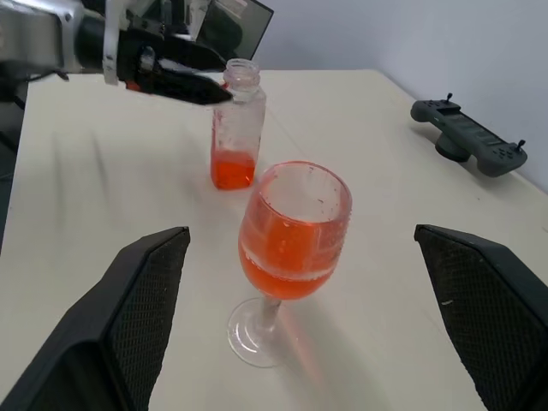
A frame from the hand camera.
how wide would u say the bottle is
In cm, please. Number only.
5.7
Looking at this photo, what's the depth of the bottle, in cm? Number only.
36.8
